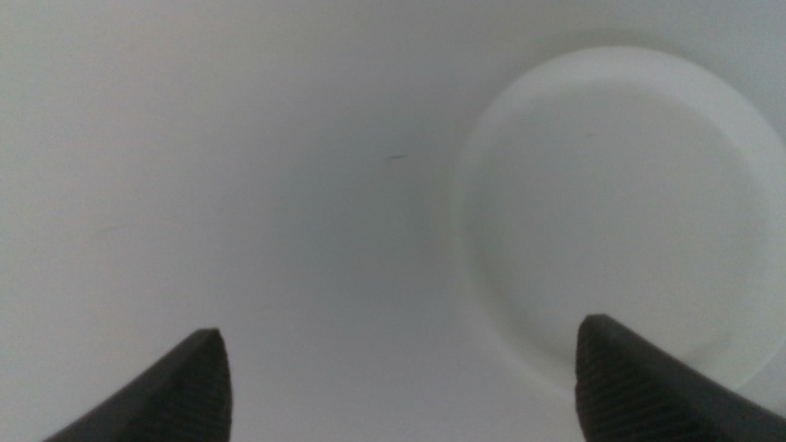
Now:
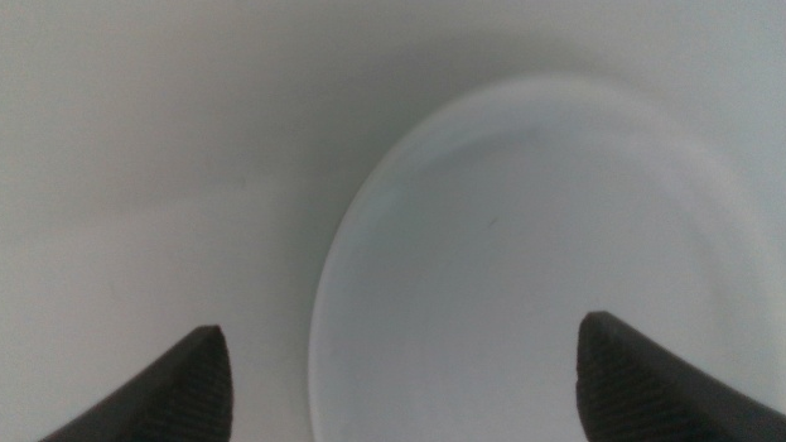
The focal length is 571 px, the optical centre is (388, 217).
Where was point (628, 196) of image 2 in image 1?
out of view
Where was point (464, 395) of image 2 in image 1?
out of view
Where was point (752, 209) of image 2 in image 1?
out of view
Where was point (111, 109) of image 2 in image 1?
hidden
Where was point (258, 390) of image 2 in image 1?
out of view
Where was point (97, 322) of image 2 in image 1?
out of view
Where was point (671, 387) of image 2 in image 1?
on the gripper
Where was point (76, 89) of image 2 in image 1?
hidden
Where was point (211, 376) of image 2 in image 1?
on the gripper
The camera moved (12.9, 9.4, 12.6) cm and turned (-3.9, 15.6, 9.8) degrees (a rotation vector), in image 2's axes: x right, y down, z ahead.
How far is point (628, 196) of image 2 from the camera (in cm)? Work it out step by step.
In image 1: out of view, so can't triangulate
Depth by eye ≈ 24.1 cm
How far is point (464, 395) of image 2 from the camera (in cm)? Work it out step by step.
In image 1: out of view, so can't triangulate
Depth by eye ≈ 20.3 cm
